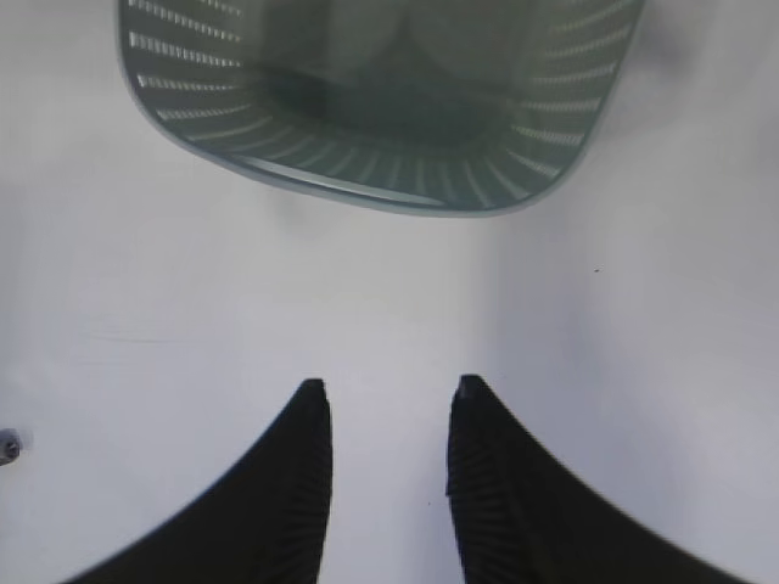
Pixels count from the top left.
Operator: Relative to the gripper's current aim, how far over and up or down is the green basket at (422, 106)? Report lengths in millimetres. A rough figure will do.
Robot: right 20 millimetres and up 29 millimetres
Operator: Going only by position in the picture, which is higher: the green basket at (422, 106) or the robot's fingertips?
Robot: the green basket at (422, 106)
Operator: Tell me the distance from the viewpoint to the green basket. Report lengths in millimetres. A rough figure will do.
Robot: 266 millimetres
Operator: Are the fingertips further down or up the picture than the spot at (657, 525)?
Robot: up
